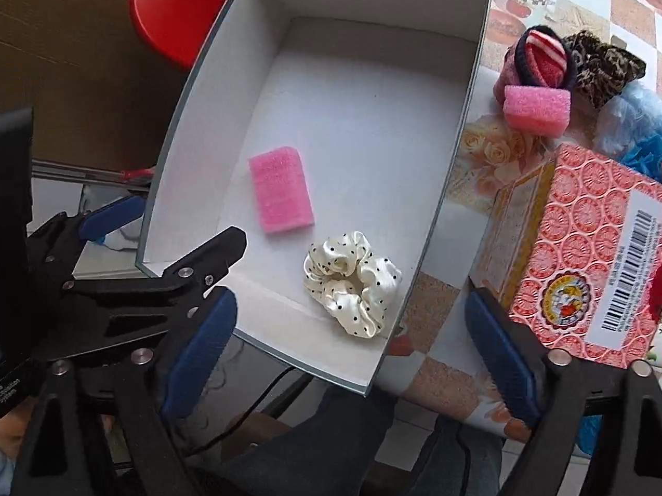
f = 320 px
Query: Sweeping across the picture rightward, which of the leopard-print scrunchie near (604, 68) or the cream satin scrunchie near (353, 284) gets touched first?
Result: The cream satin scrunchie
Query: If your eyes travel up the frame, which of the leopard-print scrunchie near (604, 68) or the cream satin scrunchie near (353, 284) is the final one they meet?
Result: The leopard-print scrunchie
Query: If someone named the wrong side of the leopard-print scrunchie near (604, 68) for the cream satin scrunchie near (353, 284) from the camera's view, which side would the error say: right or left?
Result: Right
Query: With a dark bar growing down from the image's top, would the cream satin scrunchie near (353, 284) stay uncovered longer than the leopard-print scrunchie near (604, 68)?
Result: Yes
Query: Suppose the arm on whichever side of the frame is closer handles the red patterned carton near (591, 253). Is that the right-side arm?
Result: Yes
